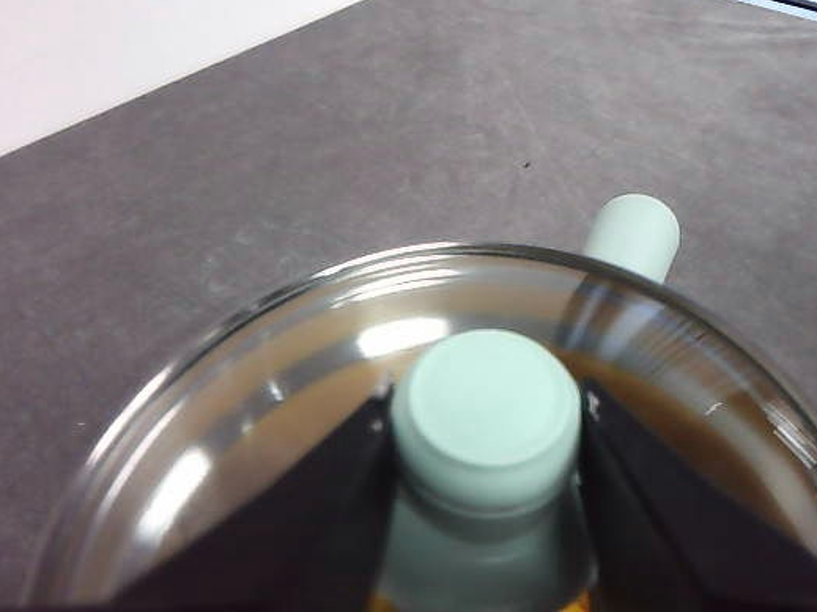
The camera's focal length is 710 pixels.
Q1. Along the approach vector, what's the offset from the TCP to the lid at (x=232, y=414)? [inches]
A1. Still 1.4in.

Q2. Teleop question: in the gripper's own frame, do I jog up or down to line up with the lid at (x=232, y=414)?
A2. Move the gripper down.

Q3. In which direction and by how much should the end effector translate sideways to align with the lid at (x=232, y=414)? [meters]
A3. 0.060m left, approximately.

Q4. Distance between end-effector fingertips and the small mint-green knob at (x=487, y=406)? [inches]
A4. Looks like 0.8in.

